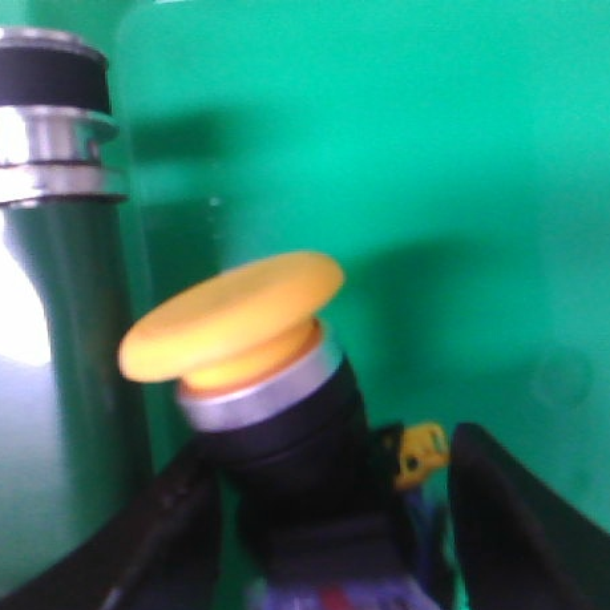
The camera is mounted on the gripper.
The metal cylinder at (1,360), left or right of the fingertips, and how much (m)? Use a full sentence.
To be in line with the metal cylinder at (1,360), the fingertips should slide 0.057 m to the left.
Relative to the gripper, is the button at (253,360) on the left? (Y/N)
Y
